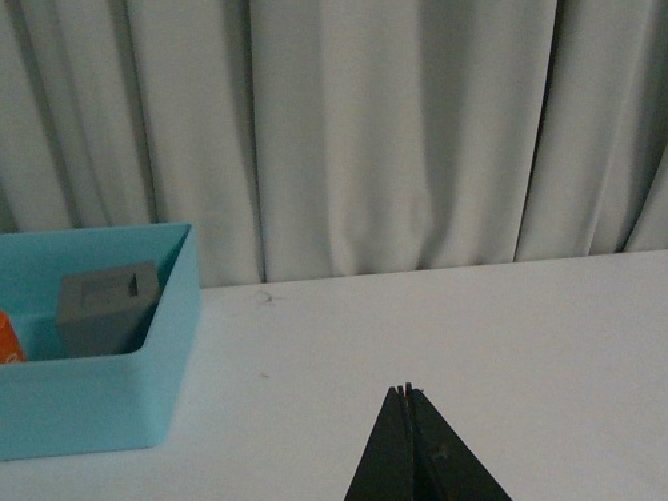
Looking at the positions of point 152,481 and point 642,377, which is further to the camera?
point 642,377

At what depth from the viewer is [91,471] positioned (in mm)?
424

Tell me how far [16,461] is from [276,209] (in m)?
0.35

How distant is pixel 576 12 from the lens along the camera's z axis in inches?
21.31

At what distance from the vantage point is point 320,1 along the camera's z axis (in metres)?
0.50

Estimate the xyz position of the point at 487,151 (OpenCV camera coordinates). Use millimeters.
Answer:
(175, -113, 609)

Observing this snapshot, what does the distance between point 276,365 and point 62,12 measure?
0.38 meters

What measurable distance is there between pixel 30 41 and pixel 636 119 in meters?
0.67

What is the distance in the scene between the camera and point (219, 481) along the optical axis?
409 mm

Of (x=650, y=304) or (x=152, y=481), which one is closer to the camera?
(x=152, y=481)

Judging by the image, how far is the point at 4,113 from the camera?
0.54 metres

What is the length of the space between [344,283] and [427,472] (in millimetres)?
604

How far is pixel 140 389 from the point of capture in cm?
40.2

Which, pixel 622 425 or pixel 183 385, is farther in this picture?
pixel 183 385

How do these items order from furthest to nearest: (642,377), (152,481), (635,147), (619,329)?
1. (635,147)
2. (619,329)
3. (642,377)
4. (152,481)

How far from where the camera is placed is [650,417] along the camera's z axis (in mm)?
454

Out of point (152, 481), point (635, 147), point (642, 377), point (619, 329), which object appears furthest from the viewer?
point (635, 147)

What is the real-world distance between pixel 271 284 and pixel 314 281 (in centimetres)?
5.5

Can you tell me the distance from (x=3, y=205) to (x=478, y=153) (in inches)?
21.18

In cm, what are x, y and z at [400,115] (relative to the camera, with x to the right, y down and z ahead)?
(7.3, -14.7, 58.8)

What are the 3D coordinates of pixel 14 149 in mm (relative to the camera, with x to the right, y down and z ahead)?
(-330, -103, 553)

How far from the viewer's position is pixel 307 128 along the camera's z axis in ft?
1.84

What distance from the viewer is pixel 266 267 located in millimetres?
673
